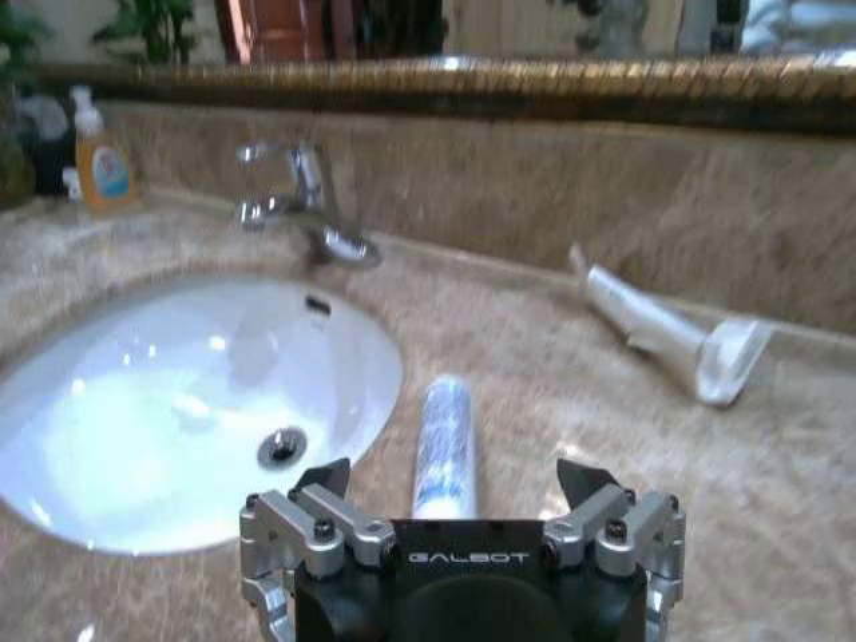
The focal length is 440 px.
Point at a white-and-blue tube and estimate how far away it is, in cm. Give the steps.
Pixel: (444, 442)
Endpoints: (417, 446), (476, 446)
Span in pixels = 476 − 417 = 59 px
True span ≈ 3.8 cm
Depth = focal length × true span / span in pixels = 440 × 3.8 / 59 = 28.3 cm
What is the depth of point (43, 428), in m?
0.466
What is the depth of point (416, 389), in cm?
37.9
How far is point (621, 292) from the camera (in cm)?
39.7
